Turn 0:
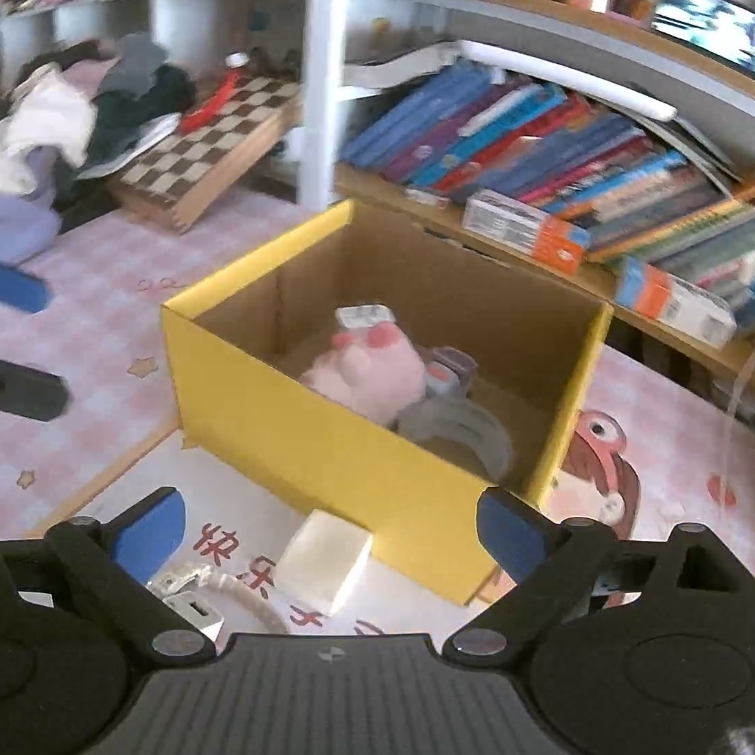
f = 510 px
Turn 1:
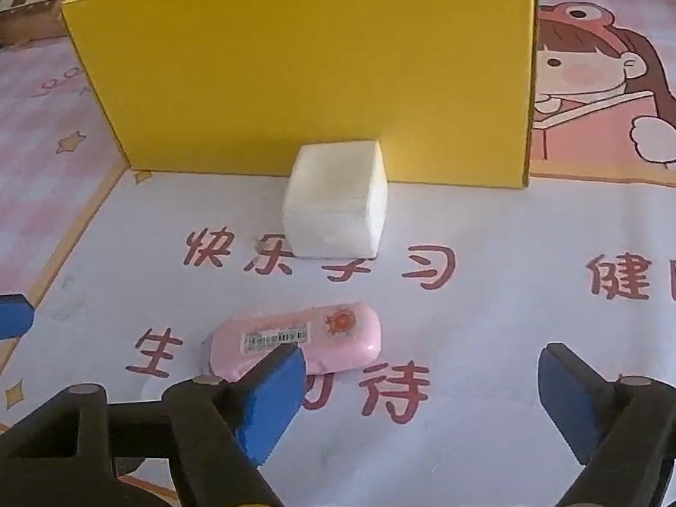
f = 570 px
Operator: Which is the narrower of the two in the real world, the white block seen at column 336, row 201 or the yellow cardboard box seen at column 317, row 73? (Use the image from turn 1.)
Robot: the white block
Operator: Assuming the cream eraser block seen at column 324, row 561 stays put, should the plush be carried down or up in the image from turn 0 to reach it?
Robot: down
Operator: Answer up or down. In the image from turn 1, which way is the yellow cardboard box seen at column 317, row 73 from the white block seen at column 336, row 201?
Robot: up
